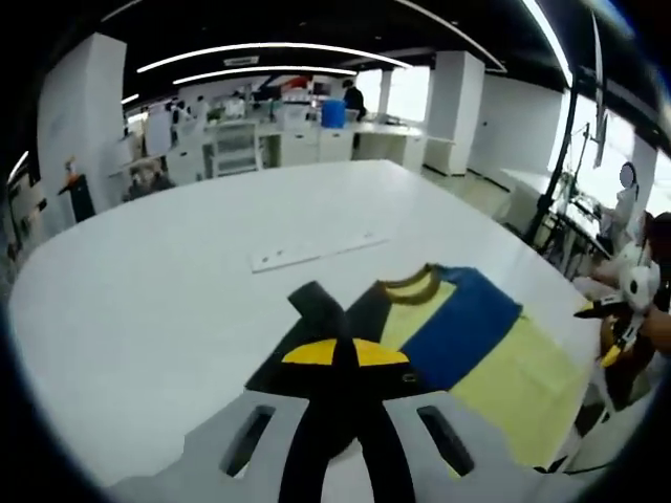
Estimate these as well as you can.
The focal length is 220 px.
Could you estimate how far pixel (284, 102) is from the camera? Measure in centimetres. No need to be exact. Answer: About 506 centimetres
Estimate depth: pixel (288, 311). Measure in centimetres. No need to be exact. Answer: About 32 centimetres
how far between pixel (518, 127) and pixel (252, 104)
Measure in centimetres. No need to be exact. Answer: About 630 centimetres
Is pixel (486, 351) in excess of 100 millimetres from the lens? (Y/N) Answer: Y
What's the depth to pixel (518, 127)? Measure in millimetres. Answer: About 2905 millimetres
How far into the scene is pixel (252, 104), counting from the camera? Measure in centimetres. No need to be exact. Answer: About 466 centimetres
